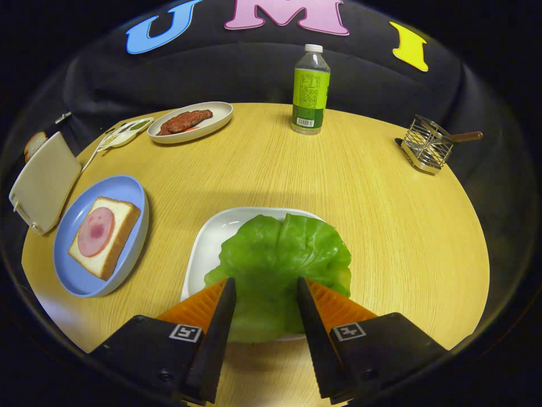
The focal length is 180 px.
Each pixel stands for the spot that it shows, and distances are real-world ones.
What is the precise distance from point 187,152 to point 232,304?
0.907 feet

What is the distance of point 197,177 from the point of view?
24.0cm

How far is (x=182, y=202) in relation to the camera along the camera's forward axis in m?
0.211

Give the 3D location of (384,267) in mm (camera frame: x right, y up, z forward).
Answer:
(119, -74, 156)

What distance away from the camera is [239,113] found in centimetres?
40.0

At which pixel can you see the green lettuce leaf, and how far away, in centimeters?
(278, 254), 15.1 centimeters

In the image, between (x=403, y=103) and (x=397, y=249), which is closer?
(x=397, y=249)

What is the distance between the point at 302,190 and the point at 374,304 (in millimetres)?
170

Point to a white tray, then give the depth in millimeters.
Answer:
[205, 249], 167 millimeters

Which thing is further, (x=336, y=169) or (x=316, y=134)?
(x=316, y=134)

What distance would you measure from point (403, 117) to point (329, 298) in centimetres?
69.2

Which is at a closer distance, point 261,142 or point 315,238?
point 315,238

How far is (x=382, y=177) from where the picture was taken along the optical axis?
248mm

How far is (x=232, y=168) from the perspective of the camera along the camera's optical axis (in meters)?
0.253

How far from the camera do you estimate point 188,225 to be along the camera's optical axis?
18.8 cm

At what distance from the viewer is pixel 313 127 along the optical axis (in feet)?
0.999

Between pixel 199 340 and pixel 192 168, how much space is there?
0.254 meters

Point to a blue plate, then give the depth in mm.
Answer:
[119,190], 208 mm

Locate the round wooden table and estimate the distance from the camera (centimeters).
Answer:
[383,215], 20.1 centimeters

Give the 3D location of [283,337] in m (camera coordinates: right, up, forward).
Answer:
(0.010, -0.116, 0.105)

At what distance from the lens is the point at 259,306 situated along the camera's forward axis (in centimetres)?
12.2
